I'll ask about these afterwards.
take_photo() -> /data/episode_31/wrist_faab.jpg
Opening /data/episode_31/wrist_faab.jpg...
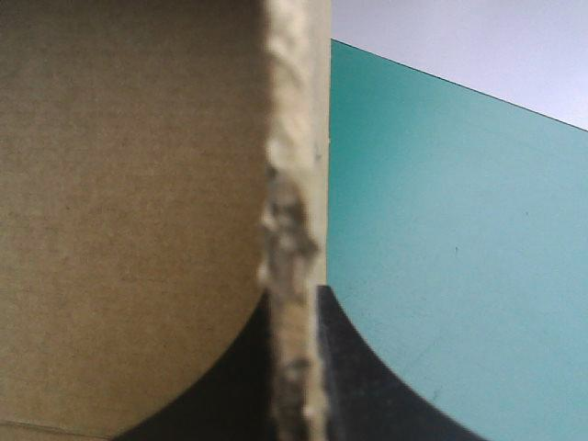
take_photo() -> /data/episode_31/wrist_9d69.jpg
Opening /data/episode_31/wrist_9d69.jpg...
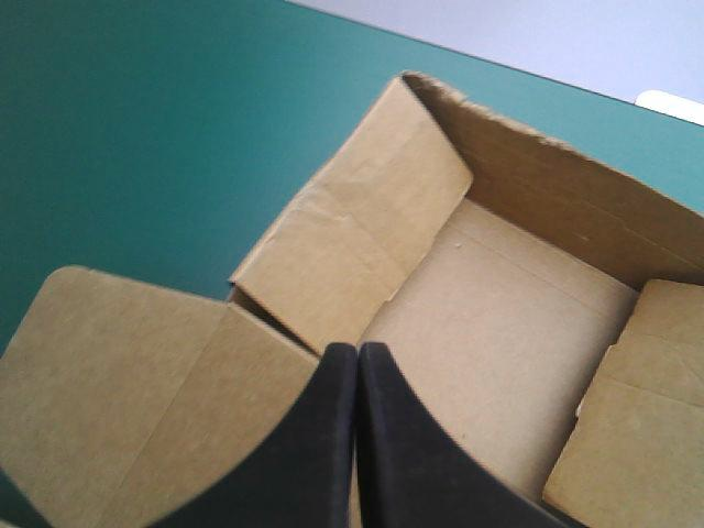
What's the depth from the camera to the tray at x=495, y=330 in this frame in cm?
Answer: Estimated at 39.9 cm.
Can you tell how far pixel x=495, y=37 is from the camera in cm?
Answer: 52.8 cm.
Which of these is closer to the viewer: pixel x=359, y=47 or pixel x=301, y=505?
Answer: Looks like pixel x=301, y=505.
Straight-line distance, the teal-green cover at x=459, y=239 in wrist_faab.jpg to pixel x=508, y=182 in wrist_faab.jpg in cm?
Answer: Looks like 9.5 cm.
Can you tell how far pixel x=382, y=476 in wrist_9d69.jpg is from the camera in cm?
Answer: I'd say 7.1 cm.
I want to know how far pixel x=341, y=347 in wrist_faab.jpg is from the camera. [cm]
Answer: Maybe 8.8 cm.
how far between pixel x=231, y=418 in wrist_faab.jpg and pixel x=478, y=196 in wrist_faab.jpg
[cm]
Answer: My estimate is 49.8 cm.
